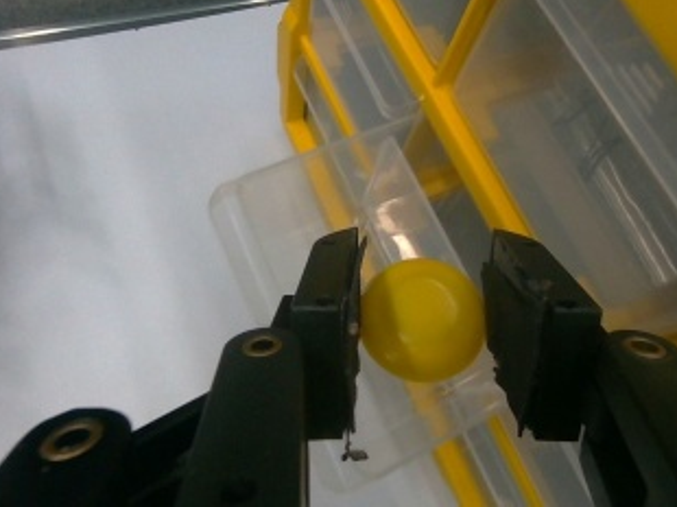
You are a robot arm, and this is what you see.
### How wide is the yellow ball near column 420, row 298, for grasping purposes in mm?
Probably around 22 millimeters.

